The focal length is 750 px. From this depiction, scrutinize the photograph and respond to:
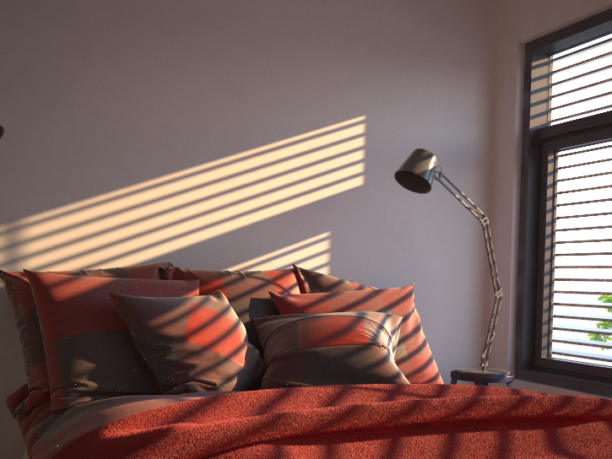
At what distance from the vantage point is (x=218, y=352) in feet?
9.34

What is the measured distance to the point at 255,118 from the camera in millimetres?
3904

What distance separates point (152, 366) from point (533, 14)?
115 inches

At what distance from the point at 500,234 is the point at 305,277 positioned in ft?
4.42

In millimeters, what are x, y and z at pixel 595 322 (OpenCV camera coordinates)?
(1537, 492, 3890)

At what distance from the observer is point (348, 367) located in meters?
2.83

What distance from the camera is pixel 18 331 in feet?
11.1

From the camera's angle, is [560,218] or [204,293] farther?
[560,218]

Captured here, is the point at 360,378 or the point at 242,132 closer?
the point at 360,378

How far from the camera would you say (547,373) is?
4058 millimetres

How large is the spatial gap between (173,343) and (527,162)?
2455mm

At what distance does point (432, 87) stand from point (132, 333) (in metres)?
2.37

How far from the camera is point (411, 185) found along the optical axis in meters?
3.74

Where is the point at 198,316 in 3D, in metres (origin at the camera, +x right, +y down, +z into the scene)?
(-0.43, 0.35, 2.97)

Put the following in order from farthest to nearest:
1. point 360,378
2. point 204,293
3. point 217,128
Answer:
point 217,128
point 204,293
point 360,378

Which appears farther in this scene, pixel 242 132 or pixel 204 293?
pixel 242 132

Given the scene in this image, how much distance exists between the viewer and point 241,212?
3844 millimetres

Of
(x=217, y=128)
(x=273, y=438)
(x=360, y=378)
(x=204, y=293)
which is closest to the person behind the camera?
(x=273, y=438)

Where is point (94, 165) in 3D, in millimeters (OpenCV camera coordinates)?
(-982, -292, 3569)

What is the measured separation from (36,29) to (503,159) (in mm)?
2585

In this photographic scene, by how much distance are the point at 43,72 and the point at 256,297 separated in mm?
1394

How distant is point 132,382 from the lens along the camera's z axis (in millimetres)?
2796

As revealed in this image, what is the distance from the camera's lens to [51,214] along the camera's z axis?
348 cm
